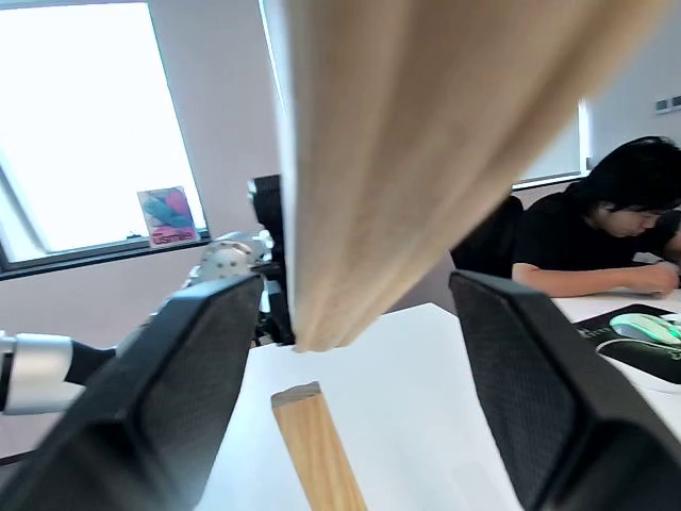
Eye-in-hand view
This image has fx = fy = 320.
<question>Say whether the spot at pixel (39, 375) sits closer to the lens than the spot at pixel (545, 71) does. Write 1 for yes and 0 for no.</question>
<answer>0</answer>
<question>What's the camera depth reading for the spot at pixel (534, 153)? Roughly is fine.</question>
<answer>7 centimeters</answer>
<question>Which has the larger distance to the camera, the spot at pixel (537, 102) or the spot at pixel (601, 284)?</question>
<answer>the spot at pixel (601, 284)</answer>
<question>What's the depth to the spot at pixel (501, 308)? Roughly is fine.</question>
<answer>7 centimeters</answer>
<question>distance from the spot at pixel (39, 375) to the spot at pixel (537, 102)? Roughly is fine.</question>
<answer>42 centimeters</answer>
